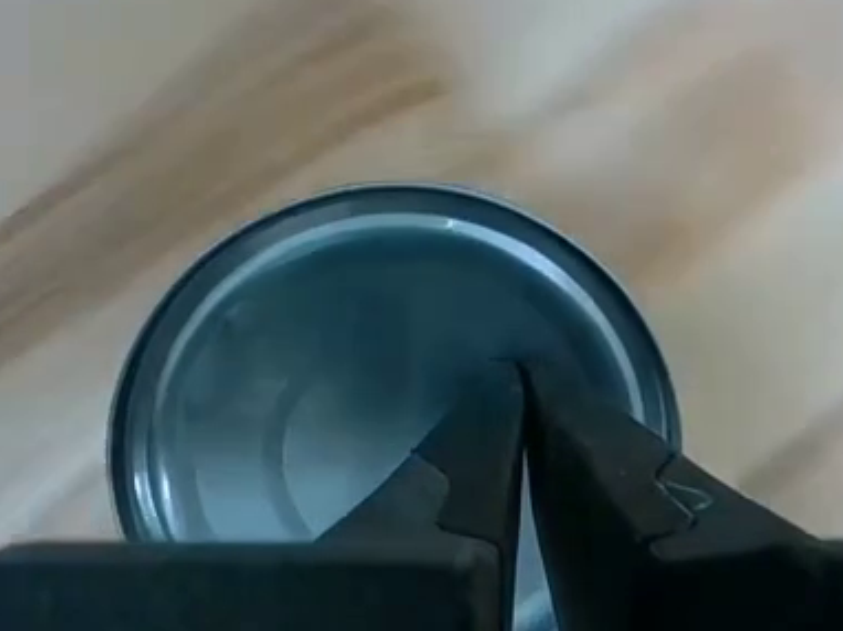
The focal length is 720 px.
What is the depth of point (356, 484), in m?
0.126
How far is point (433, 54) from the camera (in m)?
0.123
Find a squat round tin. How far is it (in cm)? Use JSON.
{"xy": [396, 283], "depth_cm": 11.9}
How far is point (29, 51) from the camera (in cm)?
12.0
